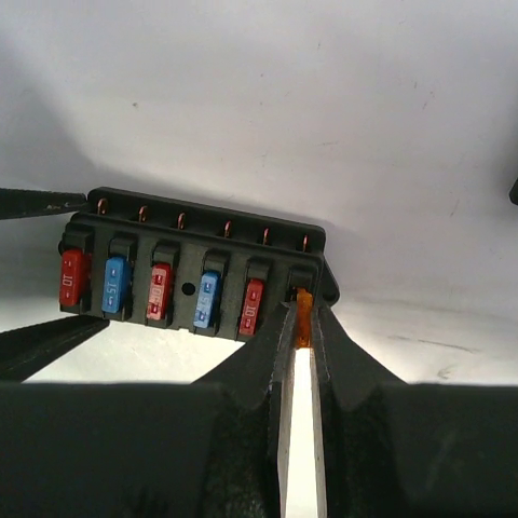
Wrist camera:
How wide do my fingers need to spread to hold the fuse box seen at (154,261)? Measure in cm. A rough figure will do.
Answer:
roughly 5 cm
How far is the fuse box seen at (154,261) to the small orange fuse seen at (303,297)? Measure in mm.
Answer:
roughly 55 mm
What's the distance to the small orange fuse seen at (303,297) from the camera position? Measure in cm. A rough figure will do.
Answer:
roughly 15 cm
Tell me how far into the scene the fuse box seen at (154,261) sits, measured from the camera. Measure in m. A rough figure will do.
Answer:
roughly 0.15 m
